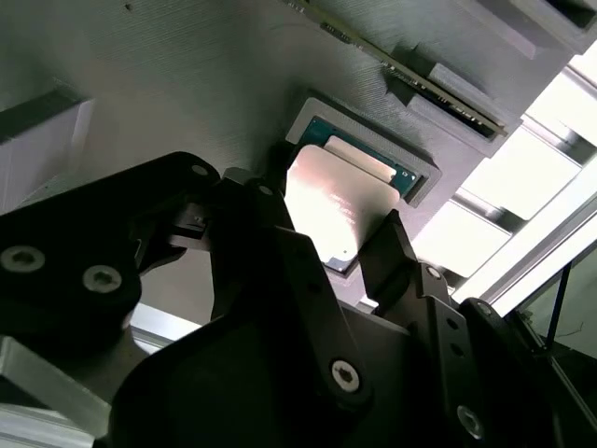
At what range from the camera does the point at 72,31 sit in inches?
4.79

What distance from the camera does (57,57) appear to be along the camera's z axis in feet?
0.413

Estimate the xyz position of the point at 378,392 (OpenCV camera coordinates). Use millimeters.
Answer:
(16, 33, 70)

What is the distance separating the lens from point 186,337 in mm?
68

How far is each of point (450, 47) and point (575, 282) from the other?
1.215 metres

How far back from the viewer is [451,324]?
0.094m

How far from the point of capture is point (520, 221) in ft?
0.556

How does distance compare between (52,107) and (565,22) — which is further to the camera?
(52,107)

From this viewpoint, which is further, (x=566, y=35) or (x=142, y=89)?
(x=142, y=89)

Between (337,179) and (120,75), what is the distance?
0.085 m

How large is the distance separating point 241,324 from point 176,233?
0.044 m

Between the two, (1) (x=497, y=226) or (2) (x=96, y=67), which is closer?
(2) (x=96, y=67)

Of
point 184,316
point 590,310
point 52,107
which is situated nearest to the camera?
point 52,107

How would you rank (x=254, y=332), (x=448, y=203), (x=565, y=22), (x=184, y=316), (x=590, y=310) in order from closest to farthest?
(x=254, y=332) < (x=565, y=22) < (x=448, y=203) < (x=184, y=316) < (x=590, y=310)

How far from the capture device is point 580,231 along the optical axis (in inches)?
6.74

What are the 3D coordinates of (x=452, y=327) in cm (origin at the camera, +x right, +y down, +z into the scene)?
(4.0, 2.7, 9.4)

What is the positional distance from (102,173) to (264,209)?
0.281ft

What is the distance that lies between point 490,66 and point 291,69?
6.9 cm

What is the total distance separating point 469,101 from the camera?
0.112 meters

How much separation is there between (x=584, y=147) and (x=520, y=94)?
0.145 feet

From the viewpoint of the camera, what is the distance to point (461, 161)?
0.145 m

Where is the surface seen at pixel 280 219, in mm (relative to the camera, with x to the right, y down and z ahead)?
(-5, -1, 102)

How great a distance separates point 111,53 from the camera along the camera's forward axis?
0.125 metres
